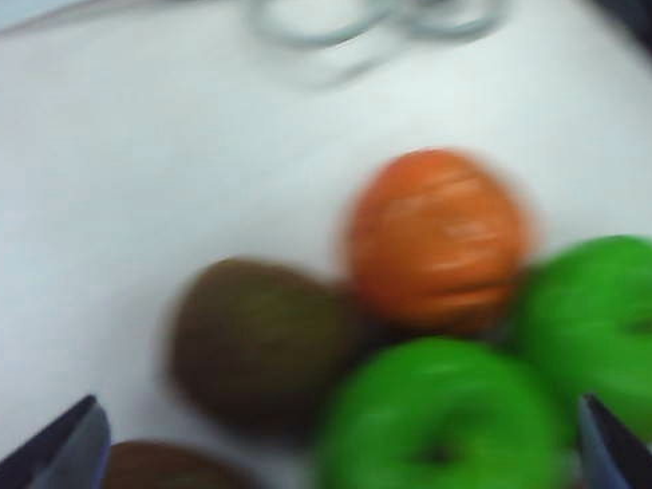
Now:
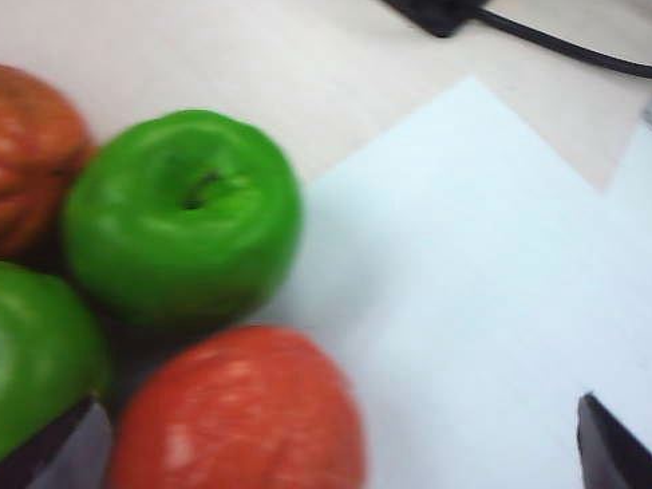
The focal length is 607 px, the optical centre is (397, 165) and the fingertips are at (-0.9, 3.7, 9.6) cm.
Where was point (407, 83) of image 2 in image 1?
out of view
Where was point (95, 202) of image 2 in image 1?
[563, 309]
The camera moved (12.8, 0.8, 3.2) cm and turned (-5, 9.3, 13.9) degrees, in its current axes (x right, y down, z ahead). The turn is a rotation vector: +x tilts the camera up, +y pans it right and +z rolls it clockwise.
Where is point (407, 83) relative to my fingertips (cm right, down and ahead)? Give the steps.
Match in image 1: out of view, so can't triangulate
Depth ≈ 31.9 cm
Right of the camera = (x − centre x) × depth ÷ focal length = (407 − 397) × 31.9 ÷ 607 = 0.5 cm
Down from the camera = (y − centre y) × depth ÷ focal length = (83 − 165) × 31.9 ÷ 607 = -4.3 cm
From the fingertips = (right, down, depth) − fingertips = (0.5, -4.3, 31.9) − (-0.9, 3.7, 9.6) = (1.4, -8.0, 22.3) cm
If I closed now, would that point be between the fingertips? no
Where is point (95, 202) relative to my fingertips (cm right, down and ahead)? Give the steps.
Match in image 1: (563, 309)
Lens distortion: small
With the camera's turn undone = (563, 309) rotated by (5, -9.3, -13.9) degrees = (482, 220)
Disparity in x = 482 − 95 = 387 px
Pixels from centre = 482 − 397 = 85 px
Depth = (focal length × move right − pixels from centre × move ahead) ÷ disparity = (607 × 12.8 − 85 × 3.2) ÷ 387 = (7769.6 − 272) ÷ 387 = 7497.6 ÷ 387 = 19.4 cm
Right of the camera = (x − centre x) × depth ÷ focal length = (95 − 397) × 19.4 ÷ 607 = -9.7 cm
Down from the camera = (y − centre y) × depth ÷ focal length = (202 − 165) × 19.4 ÷ 607 = 1.2 cm
From the fingertips = (right, down, depth) − fingertips = (-9.7, 1.2, 19.4) − (-0.9, 3.7, 9.6) = (-8.8, -2.5, 9.8) cm
If I closed now, would that point be between the fingertips? no
